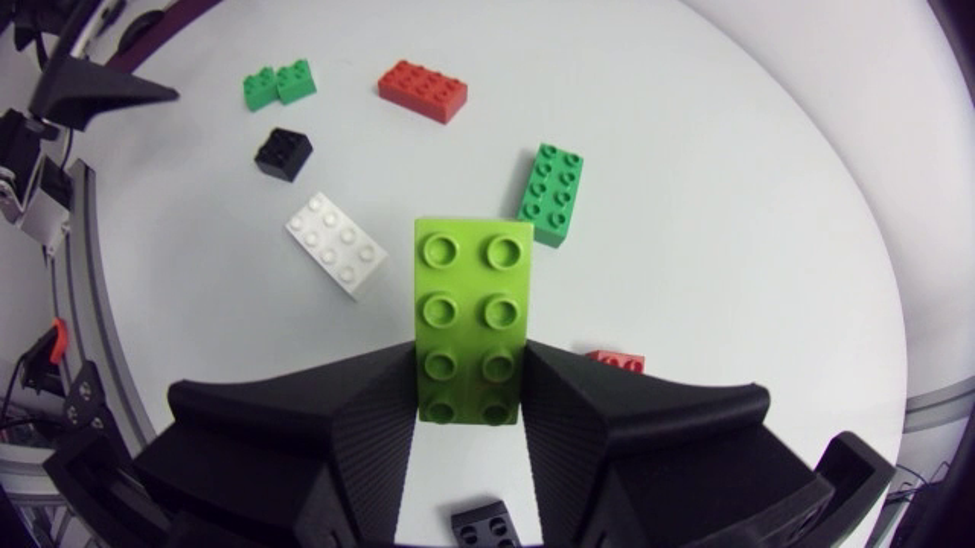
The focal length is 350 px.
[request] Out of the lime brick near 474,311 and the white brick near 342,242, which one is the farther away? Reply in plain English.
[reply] The white brick is more distant.
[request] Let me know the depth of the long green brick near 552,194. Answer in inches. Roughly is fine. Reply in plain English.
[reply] Roughly 8 inches from the viewpoint.
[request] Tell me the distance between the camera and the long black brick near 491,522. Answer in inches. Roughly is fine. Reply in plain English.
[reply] The long black brick near 491,522 sits about 6 inches away.
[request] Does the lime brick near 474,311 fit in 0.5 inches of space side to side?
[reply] no
